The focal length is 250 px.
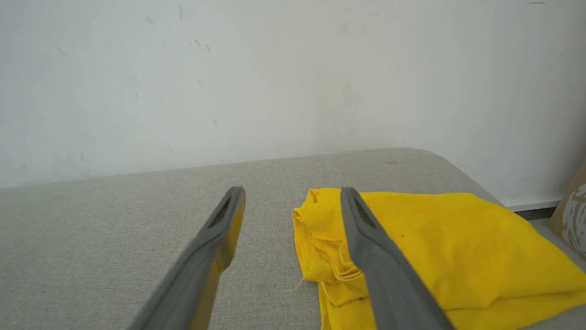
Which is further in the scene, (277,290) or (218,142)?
(218,142)

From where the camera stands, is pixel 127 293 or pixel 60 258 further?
pixel 60 258

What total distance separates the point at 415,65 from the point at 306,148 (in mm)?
294

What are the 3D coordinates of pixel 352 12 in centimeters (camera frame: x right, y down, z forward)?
(11.4, -29.0, 46.7)

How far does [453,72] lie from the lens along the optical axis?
522 mm

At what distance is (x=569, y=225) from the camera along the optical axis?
609mm

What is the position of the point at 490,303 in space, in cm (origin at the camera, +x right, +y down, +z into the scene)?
(15.7, 11.0, 19.4)

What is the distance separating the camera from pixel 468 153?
617 mm

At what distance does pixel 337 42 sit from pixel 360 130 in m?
0.201

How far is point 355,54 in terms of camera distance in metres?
0.505

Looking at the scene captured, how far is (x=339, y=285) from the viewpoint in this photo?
20.5 centimetres

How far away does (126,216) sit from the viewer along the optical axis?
334 millimetres

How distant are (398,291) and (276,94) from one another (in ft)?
1.701

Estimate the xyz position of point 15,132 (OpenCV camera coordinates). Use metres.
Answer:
(-0.684, -0.079, 0.584)

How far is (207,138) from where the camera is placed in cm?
59.1

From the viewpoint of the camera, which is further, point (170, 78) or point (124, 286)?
point (170, 78)

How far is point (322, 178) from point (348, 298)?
0.669 feet

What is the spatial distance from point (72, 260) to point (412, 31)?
2.108 feet

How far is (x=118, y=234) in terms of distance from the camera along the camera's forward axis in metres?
0.302

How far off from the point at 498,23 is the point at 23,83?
101.4 centimetres

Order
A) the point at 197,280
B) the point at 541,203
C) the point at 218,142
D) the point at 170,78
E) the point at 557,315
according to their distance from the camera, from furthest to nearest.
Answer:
the point at 541,203 > the point at 218,142 > the point at 170,78 > the point at 557,315 > the point at 197,280

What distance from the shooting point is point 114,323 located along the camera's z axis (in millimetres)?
207

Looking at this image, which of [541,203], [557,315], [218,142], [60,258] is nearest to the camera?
[557,315]
